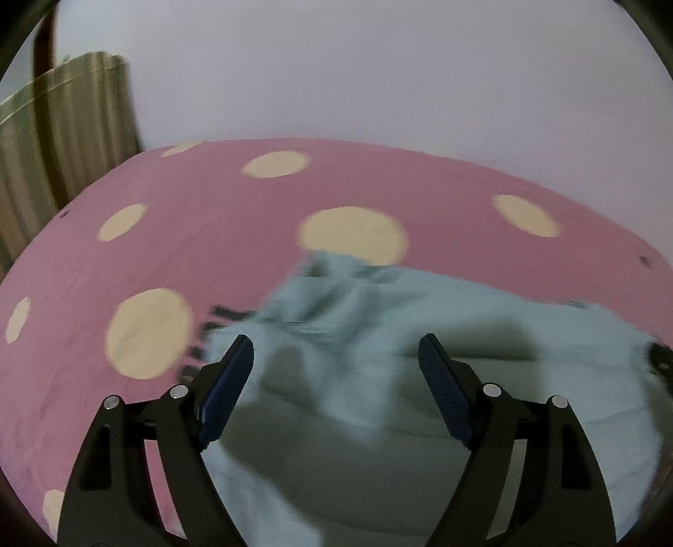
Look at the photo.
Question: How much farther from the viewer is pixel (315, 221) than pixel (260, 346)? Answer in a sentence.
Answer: Pixel (315, 221) sits 119 mm further back.

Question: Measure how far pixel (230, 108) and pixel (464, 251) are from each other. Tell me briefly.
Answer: Approximately 571 mm.

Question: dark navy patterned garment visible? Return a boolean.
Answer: false

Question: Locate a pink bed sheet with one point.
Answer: (210, 210)

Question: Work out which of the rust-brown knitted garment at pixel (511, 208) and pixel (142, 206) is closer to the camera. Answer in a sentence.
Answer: There isn't a rust-brown knitted garment in this view.

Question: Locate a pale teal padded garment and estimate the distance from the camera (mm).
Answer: (378, 303), 188 mm

